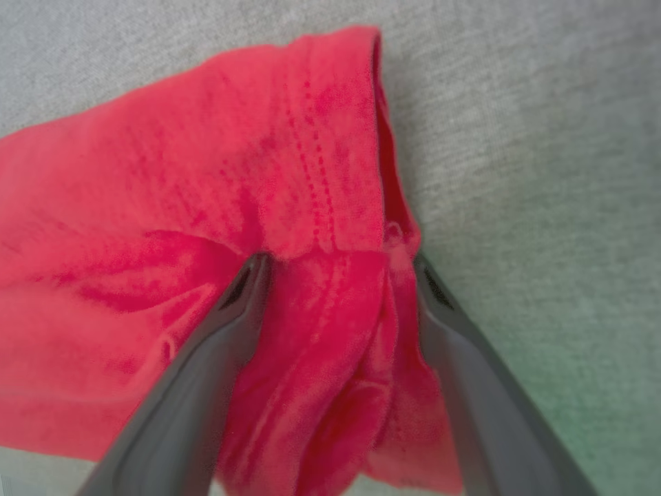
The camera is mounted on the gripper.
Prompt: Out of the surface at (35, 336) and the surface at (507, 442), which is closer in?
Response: That would be the surface at (507, 442).

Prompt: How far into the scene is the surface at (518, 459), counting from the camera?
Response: I'd say 5.6 centimeters.

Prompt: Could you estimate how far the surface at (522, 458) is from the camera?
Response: I'd estimate 5.6 centimeters.

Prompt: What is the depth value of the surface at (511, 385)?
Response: 6.5 centimeters or so.

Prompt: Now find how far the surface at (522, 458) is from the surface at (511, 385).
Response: Around 1.3 centimeters.

